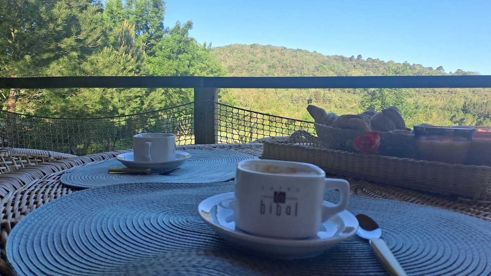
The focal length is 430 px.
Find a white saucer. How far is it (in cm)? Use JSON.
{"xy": [274, 246], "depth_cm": 36.0}
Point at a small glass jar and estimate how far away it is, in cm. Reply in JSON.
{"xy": [443, 143], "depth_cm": 58.1}
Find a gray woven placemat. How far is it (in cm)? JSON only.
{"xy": [186, 173], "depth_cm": 68.0}
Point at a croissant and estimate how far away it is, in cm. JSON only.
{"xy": [321, 115], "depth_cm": 75.5}
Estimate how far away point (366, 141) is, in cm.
63.3
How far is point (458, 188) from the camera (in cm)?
56.1
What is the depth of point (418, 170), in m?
0.583
